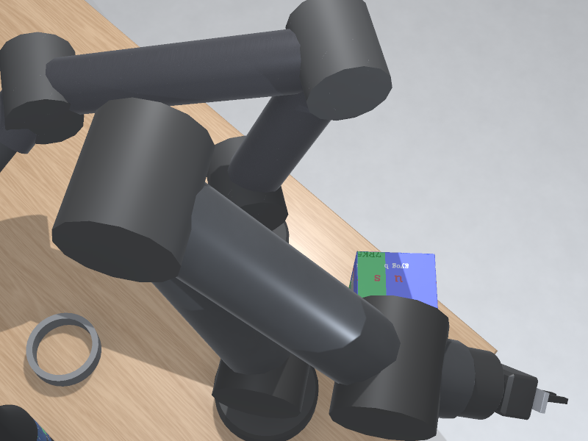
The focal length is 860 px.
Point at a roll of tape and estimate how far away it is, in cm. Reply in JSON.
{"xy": [49, 326], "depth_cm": 112.6}
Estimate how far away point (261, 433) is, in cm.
104.8
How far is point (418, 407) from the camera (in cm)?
76.3
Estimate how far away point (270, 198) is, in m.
1.009
